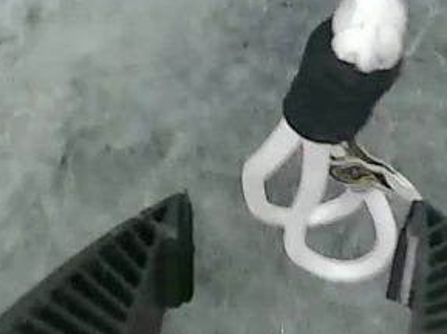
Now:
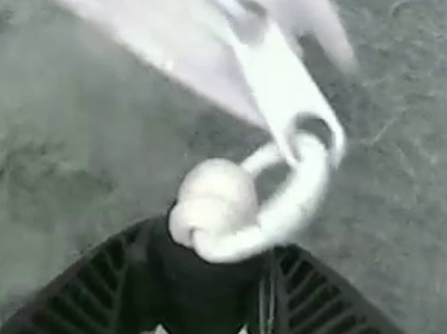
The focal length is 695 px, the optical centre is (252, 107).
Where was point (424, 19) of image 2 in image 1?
out of view
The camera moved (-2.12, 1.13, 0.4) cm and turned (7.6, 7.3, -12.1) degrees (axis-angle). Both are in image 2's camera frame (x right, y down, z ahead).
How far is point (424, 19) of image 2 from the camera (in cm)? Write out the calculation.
Same point in image 1: out of view, so can't triangulate
Depth by eye: about 32.4 cm
